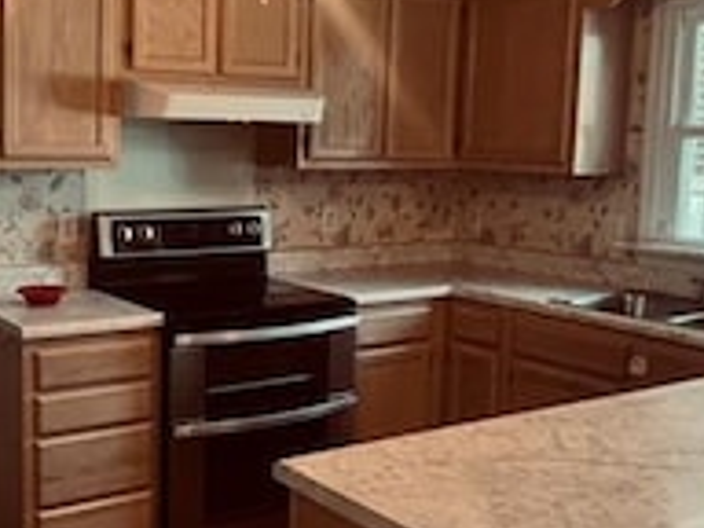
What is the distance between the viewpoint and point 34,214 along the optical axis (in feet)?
11.3

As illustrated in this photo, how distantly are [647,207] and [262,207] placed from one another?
4.89 ft

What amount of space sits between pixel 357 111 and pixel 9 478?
195cm

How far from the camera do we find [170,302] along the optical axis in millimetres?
3402

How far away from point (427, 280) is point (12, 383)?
1.80 meters

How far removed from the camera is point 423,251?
15.2ft

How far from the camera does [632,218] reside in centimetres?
399

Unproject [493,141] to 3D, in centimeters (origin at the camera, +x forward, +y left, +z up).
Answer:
(415, -55, 51)

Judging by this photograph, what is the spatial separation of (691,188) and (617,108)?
1.36 feet

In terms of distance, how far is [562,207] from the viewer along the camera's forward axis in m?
4.26

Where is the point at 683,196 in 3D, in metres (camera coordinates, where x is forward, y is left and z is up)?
(3.91, -1.22, 0.26)

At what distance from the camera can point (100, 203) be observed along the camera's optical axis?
11.8 feet

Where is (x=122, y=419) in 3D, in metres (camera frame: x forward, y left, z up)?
(3.08, 0.74, -0.50)

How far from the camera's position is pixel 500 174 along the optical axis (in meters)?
4.52

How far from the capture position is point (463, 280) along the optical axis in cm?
420

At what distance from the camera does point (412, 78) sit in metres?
4.12

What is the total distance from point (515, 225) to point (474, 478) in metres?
2.99
